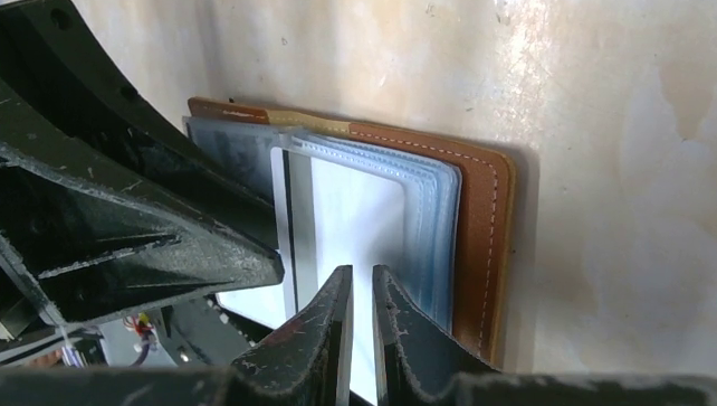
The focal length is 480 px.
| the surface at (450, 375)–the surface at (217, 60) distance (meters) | 0.18 |
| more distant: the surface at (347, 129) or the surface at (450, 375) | surface at (347, 129) |
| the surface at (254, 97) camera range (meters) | 0.19 |
